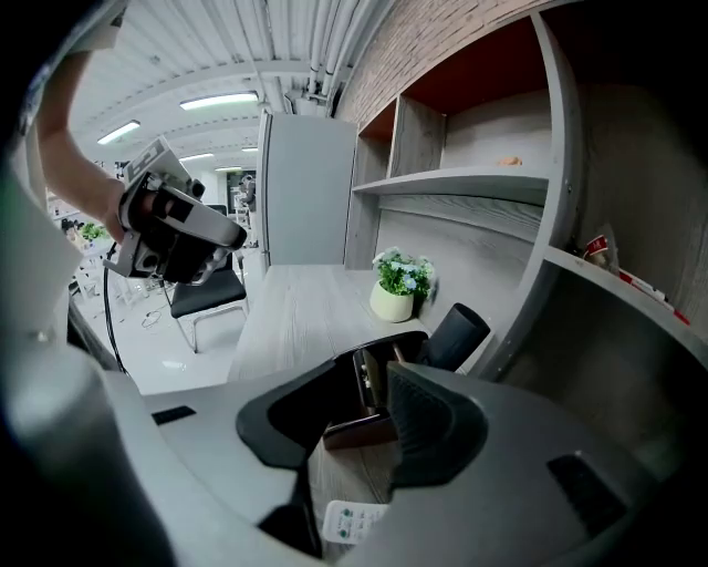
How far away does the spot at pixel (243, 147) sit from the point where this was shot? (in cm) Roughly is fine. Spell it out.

Three hundred fifty-four centimetres.

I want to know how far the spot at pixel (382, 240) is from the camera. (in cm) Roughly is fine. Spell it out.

Sixty-six centimetres.

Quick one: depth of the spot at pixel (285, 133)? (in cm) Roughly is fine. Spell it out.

Seventy centimetres.

